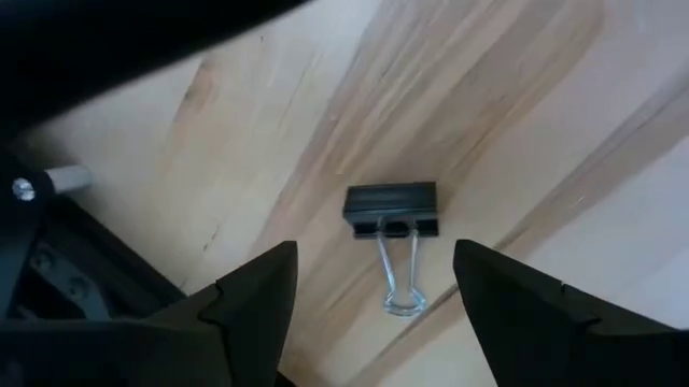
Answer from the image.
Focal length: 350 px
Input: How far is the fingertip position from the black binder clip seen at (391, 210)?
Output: That's about 0.9 in.
